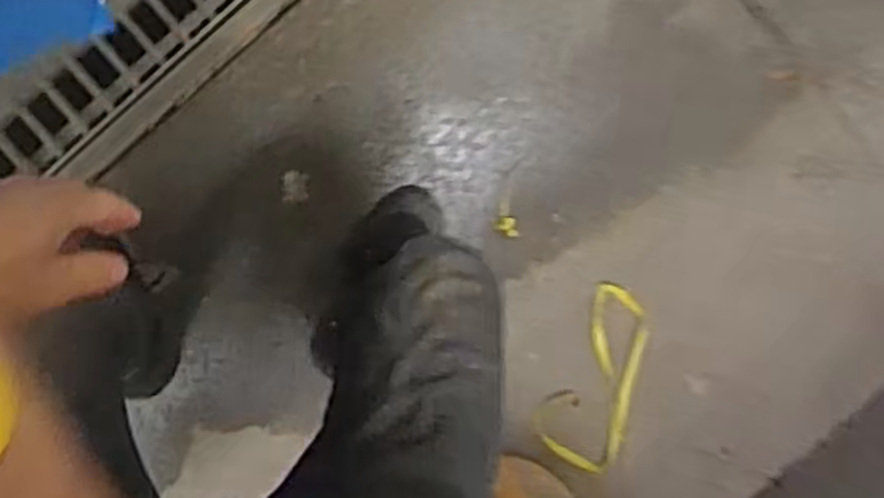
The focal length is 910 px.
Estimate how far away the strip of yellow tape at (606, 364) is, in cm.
118.8
